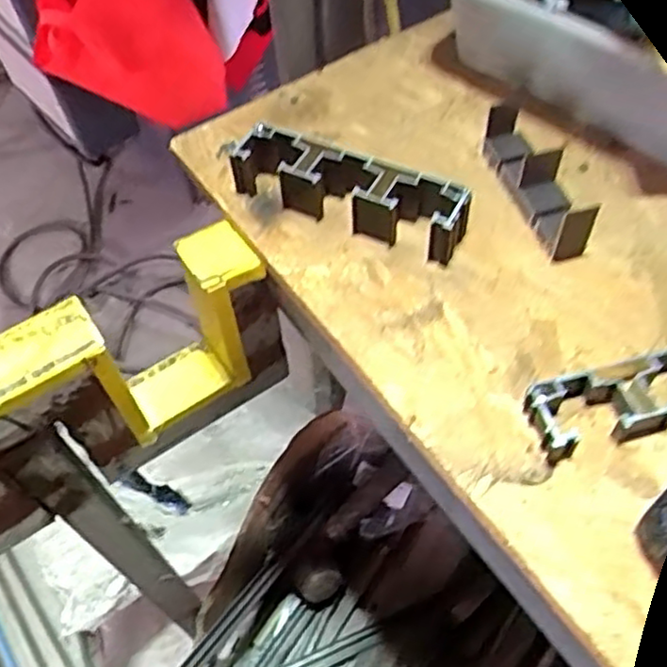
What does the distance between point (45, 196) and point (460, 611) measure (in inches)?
58.34

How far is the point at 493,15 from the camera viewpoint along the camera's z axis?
16.10 inches

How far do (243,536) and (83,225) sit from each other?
1.13m

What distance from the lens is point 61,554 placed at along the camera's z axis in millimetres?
947

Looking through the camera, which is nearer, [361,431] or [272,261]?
[272,261]

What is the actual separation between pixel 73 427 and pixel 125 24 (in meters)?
0.97

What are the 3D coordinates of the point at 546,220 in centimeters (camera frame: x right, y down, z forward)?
(11.4, -6.0, 37.0)

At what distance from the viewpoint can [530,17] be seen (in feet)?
1.31

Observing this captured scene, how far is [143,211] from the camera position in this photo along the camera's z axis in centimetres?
170.3

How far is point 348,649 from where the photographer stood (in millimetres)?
781

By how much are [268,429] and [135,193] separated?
90.8cm

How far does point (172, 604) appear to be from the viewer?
0.67 m

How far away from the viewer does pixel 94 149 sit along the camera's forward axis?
5.340 feet

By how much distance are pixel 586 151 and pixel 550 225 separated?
0.07m

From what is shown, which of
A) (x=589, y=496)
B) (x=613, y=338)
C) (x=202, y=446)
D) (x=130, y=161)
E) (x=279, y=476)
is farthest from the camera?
(x=130, y=161)

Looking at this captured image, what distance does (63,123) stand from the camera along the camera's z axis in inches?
56.78

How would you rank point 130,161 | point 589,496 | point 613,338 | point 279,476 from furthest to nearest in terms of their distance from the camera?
point 130,161, point 279,476, point 613,338, point 589,496

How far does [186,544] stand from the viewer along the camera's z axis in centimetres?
92.4

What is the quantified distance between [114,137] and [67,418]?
4.334 ft

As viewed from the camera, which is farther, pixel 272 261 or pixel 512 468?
pixel 272 261

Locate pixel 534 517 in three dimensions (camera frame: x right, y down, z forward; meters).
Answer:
(0.085, 0.078, 0.290)

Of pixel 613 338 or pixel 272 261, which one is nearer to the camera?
pixel 613 338

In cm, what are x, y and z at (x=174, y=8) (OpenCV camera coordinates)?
(-27.2, -55.6, 118.1)
